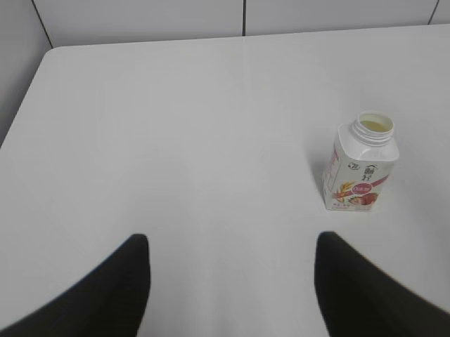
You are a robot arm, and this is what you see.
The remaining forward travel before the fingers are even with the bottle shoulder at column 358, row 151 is 23.0 centimeters.
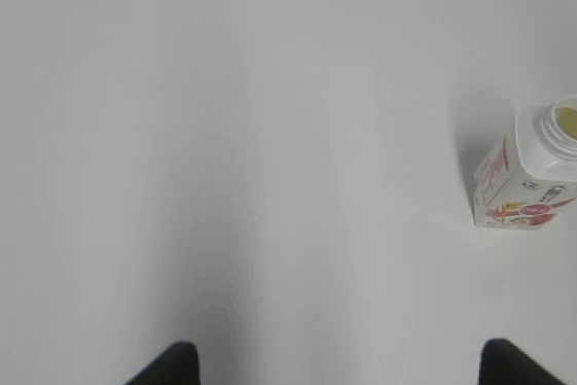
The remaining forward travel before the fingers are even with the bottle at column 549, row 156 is 21.7 centimeters.
